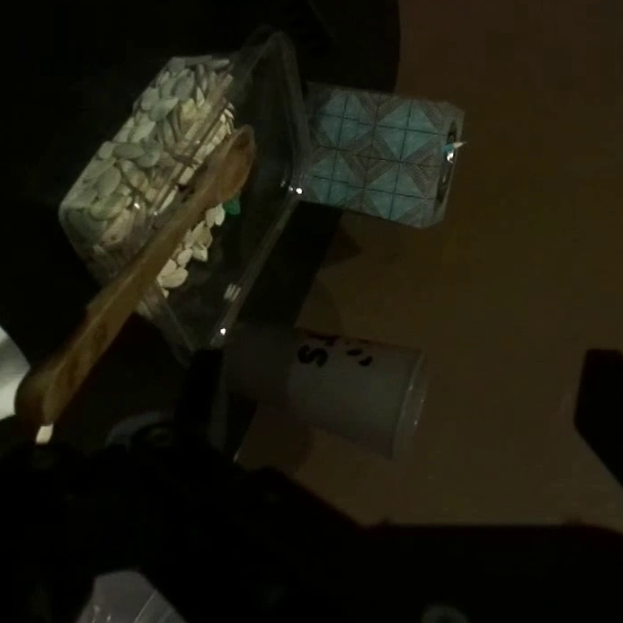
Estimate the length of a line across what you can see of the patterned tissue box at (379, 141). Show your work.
True span ≈ 10.1 cm
Opposite edges: (369, 214), (387, 95)
Span in the image = √((387 - 369)² + (214 - 95)²) = 120 px
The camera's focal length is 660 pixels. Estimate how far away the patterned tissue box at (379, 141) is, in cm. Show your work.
Distance = focal length · true span / span in the image = 660 · 10.1 / 120 = 55.5 cm
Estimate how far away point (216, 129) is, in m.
0.402
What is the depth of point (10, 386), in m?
0.291
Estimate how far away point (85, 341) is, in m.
0.219
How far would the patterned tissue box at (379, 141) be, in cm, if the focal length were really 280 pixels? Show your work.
Distance = focal length · true span / span in the image = 280 · 10.1 / 120 = 23.6 cm
